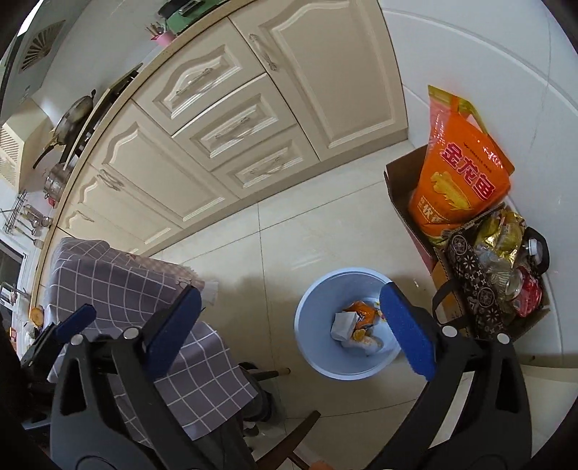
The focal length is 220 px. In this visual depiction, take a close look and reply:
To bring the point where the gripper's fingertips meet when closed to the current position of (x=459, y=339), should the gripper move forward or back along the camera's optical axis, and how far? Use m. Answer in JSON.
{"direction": "back", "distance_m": 0.071}

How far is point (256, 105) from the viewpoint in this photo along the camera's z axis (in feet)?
2.127

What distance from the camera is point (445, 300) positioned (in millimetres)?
483

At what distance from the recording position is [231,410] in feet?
0.773

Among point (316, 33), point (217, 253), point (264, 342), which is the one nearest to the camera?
point (316, 33)

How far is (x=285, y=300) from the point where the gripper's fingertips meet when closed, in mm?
707

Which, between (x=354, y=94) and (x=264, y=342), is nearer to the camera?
(x=354, y=94)

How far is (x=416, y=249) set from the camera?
66.0cm

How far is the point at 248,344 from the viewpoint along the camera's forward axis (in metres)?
0.765

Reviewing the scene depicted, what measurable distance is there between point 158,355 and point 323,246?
78.1cm

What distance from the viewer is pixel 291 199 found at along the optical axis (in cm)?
99.0

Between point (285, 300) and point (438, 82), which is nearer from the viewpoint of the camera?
point (438, 82)

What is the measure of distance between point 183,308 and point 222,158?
80.1 centimetres

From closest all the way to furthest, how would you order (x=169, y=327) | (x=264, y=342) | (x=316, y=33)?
(x=169, y=327), (x=316, y=33), (x=264, y=342)

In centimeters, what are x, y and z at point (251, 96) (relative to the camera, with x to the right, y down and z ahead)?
(-12.3, -40.0, 61.8)

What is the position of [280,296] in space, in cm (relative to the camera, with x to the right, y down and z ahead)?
(-3.9, 27.5, 80.9)

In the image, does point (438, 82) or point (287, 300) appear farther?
point (287, 300)

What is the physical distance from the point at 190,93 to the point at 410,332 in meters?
0.758

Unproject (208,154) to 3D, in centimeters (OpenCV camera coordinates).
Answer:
(-31.3, -25.9, 78.2)

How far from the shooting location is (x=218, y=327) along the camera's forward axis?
85.6 centimetres

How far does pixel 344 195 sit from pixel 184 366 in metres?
0.802

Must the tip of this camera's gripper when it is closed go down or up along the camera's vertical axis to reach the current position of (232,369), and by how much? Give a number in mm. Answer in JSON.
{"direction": "down", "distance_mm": 198}

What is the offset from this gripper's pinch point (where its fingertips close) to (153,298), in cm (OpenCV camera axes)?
(-25.6, 10.5, 21.3)

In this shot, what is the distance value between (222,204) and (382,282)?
0.818 metres

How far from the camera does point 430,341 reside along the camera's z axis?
0.203ft

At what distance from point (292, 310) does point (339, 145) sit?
2.154 feet

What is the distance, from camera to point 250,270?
920mm
